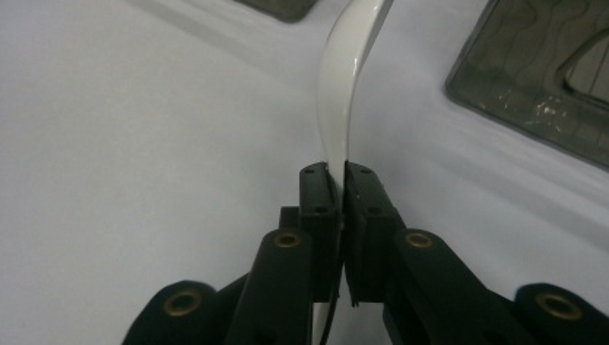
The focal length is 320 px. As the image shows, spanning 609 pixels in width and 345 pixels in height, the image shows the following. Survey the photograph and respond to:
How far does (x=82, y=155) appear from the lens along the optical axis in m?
0.157

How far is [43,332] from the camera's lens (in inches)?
4.96

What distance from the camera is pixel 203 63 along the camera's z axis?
17.5 centimetres

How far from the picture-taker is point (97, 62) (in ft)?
0.592

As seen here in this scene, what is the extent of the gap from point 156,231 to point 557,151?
7.23 inches

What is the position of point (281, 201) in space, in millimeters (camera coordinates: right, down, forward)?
(-10, 13, 142)

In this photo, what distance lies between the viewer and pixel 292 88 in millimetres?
166

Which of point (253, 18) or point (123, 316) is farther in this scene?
point (253, 18)

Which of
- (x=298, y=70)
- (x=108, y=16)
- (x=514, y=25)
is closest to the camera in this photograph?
(x=514, y=25)

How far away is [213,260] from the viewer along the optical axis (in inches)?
5.25

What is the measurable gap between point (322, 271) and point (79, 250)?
12.0cm

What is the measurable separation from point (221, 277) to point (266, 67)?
109 mm

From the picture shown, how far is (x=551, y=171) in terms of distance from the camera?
14.0 cm

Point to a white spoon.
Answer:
[341, 101]

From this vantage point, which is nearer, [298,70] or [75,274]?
[75,274]

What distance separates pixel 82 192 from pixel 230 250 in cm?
7.9

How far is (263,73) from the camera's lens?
170 mm

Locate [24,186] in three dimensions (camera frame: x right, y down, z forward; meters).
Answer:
(-0.136, 0.007, 0.152)
